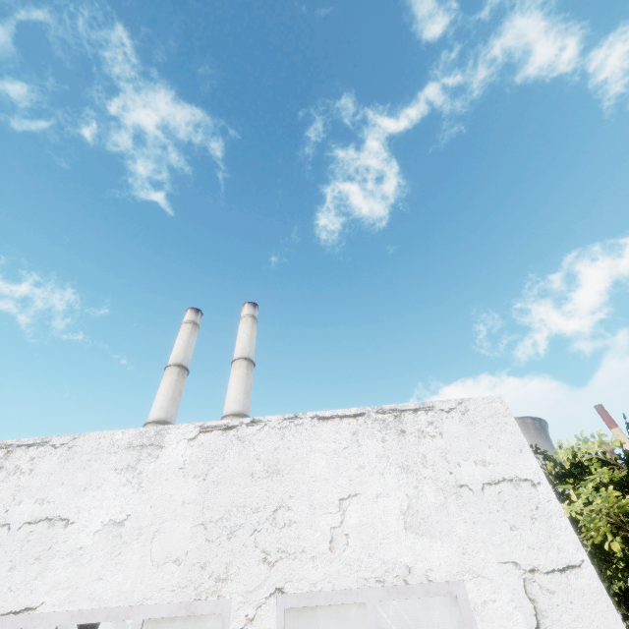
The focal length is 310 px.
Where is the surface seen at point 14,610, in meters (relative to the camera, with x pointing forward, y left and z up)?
(4.71, 4.50, -4.44)

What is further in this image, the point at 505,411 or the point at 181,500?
the point at 505,411

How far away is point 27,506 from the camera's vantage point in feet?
18.8

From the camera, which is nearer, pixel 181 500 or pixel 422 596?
pixel 422 596

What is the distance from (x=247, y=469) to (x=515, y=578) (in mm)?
4420

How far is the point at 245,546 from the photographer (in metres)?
5.01

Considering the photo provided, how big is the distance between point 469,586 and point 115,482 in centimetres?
614

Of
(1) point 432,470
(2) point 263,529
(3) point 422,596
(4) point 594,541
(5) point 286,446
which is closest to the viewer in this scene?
(3) point 422,596

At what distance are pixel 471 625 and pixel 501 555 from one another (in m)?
1.00

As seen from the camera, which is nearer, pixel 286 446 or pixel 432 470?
pixel 432 470

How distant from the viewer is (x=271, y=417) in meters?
6.53

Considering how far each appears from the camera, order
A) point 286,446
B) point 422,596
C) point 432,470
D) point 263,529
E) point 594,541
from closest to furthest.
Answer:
point 422,596
point 263,529
point 432,470
point 286,446
point 594,541

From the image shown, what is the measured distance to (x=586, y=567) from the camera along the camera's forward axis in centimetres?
449

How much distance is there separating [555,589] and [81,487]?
310 inches

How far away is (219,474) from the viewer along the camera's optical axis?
582 cm

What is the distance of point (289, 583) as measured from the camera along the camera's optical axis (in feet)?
15.3

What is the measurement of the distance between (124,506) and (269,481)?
8.54 feet

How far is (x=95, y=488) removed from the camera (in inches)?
230

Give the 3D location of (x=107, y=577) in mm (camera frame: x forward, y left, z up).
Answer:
(4895, 3220, -4092)

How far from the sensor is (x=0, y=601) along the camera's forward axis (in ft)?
15.7

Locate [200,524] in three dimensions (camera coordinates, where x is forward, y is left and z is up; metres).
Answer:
(5.29, 1.91, -3.53)

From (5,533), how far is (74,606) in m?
2.02

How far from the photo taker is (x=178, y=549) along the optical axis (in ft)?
16.6
